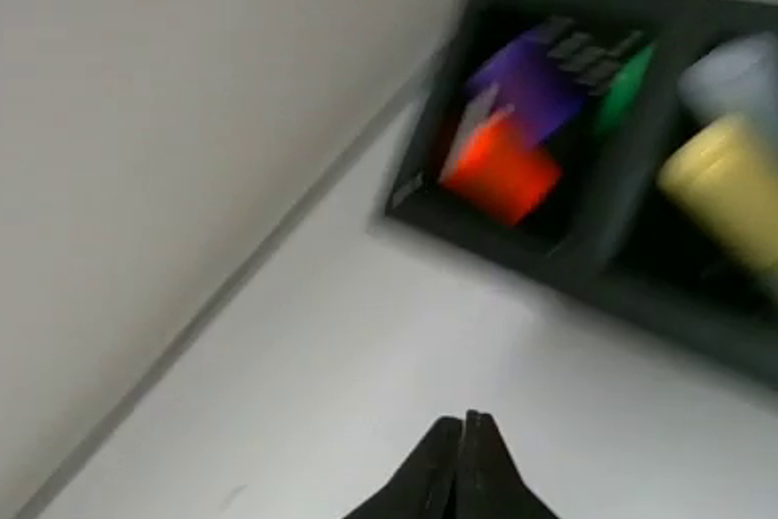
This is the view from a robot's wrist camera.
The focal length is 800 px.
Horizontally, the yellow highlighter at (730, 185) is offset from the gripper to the right.
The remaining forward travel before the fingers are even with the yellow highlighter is 9.6 cm.
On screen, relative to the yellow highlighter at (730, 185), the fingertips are lower.
